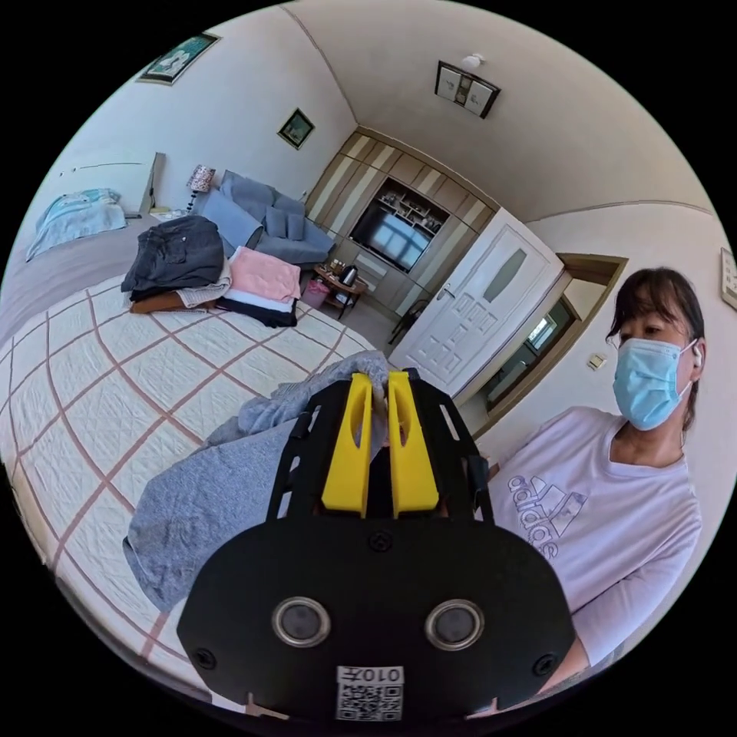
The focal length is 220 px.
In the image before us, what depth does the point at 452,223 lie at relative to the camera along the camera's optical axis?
10.470 ft

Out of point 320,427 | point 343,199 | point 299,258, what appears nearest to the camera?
point 320,427

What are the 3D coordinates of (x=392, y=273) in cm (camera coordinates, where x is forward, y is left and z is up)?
(382.0, -41.9, 194.1)

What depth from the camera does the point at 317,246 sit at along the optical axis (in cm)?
326.1

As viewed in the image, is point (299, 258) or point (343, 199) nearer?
point (299, 258)

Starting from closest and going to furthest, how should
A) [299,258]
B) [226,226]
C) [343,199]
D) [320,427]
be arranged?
[320,427] → [226,226] → [299,258] → [343,199]

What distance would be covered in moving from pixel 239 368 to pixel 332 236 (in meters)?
3.984

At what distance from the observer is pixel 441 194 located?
9.609 ft

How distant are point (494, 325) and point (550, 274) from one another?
36.38 inches

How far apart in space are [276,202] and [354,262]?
178.4 cm

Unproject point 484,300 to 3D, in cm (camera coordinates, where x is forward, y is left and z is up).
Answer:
(215.9, -129.2, 85.4)

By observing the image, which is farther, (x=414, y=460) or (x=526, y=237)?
(x=526, y=237)

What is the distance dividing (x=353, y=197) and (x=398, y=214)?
90.3 cm

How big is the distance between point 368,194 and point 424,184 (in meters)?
1.025

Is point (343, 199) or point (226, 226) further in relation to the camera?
point (343, 199)

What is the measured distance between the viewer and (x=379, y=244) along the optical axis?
11.969 ft

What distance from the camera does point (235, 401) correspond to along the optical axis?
1.544 ft

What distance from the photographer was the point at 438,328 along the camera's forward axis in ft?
8.012

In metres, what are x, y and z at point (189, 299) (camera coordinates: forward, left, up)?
(0.525, 0.589, 0.250)

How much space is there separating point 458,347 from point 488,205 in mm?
2981

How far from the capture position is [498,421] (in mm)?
1678

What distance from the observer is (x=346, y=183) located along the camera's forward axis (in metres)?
3.036

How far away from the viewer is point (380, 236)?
358.5 centimetres
